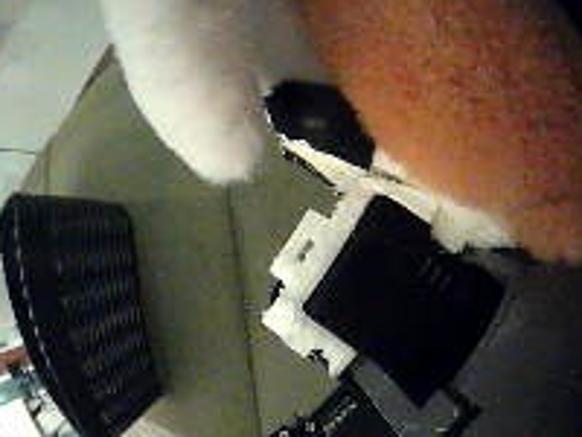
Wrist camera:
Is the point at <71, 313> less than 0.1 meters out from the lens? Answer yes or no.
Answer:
No
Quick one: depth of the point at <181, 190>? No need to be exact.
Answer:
Its depth is about 23 centimeters.
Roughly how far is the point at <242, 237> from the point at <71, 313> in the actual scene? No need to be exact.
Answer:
Approximately 20 centimeters.
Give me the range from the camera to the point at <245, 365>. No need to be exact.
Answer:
Looks like 21 centimeters.
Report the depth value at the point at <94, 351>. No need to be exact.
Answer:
15 centimeters from the camera.
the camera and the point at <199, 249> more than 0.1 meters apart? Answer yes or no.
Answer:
Yes
